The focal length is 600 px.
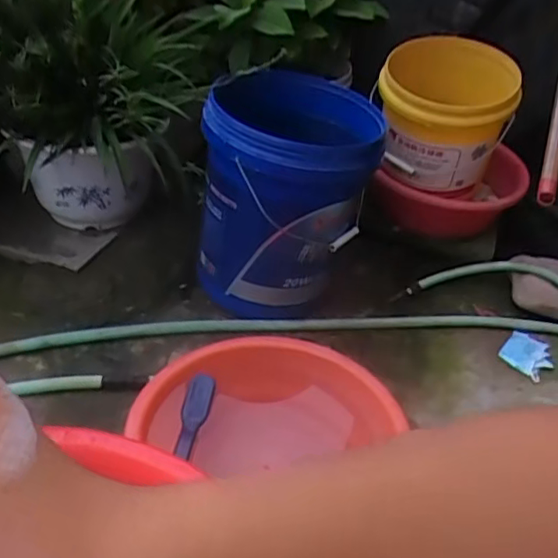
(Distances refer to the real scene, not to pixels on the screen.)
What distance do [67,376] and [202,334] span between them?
238 mm

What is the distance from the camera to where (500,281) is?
120.4 centimetres

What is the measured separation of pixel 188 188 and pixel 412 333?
1.646 feet

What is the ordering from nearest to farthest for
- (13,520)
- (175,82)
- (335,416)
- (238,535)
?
(13,520), (238,535), (335,416), (175,82)

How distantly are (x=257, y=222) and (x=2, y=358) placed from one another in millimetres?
471

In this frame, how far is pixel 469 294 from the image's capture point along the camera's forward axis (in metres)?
1.20

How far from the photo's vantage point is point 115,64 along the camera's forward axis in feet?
3.38

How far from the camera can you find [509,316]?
1149 mm

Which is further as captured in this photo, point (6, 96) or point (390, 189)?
point (390, 189)

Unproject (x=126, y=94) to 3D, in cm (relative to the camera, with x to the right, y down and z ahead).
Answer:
(-26.4, -32.0, 103.2)

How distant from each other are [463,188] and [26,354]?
0.87m

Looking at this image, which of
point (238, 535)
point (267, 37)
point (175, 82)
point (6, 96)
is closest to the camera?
point (238, 535)

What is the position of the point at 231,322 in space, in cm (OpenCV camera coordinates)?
(-8.6, 7.8, 107.0)

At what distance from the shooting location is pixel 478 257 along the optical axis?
1.31 metres

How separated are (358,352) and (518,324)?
0.33m

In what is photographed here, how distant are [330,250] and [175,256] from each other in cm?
30.3

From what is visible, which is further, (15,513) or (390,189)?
(390,189)

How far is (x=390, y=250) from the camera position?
1.26m

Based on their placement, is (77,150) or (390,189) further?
(390,189)

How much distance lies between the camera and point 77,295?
106.8 cm

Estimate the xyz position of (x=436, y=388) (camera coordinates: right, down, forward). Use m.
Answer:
(0.271, 0.188, 1.021)

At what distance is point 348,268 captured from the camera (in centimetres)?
109.3

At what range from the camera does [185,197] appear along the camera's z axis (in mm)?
1123
